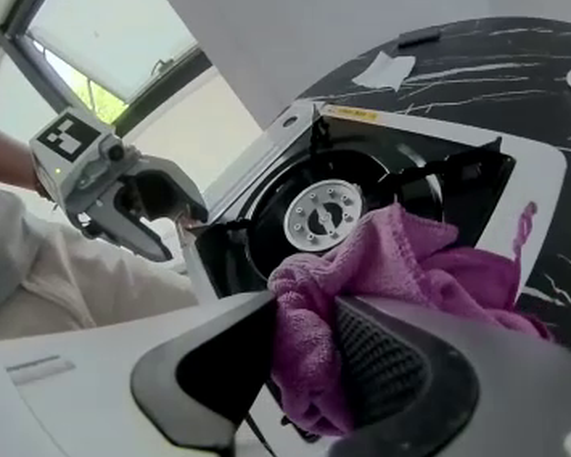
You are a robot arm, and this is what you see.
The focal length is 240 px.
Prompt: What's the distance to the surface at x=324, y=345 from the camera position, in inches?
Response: 4.0 inches or so.

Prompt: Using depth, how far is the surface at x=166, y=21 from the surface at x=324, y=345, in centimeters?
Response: Best guess: 164.0 centimeters.

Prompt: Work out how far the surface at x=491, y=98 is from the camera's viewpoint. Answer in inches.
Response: About 9.3 inches.

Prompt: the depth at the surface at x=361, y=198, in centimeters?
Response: The depth is 19.1 centimeters.

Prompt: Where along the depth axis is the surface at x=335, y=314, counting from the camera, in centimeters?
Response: Looks like 10.9 centimeters.

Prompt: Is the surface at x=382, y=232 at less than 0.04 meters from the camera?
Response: Nope

